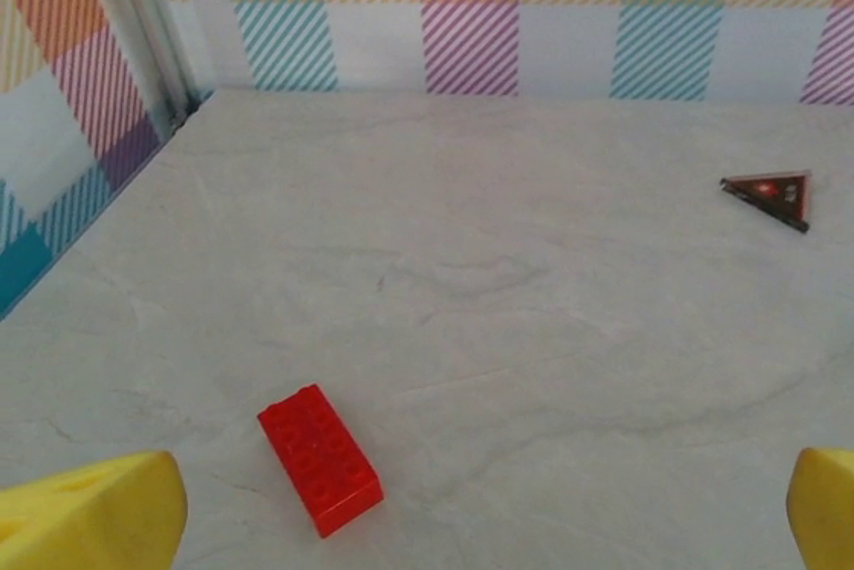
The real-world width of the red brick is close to 3.1 cm.
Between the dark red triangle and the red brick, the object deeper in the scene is the dark red triangle.
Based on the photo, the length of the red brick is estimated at 6.4 cm.
